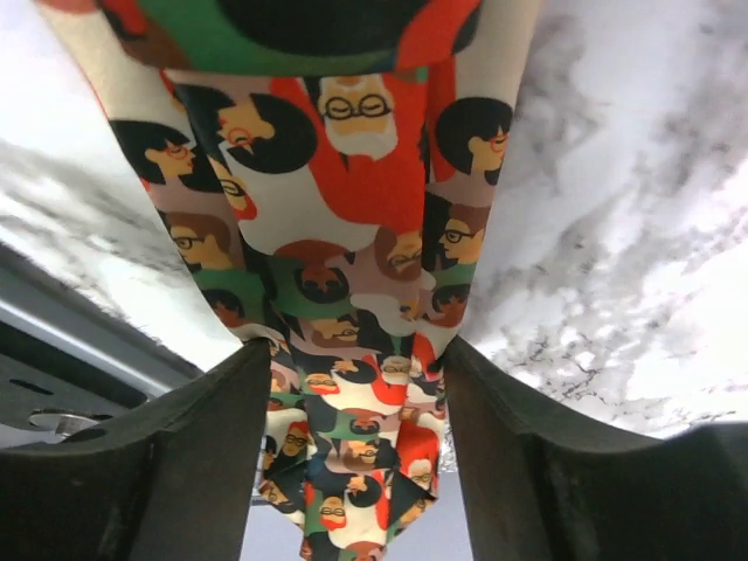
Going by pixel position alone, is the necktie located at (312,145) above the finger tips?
yes

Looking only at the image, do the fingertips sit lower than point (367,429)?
no

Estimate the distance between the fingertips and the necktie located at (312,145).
approx. 0.09 meters

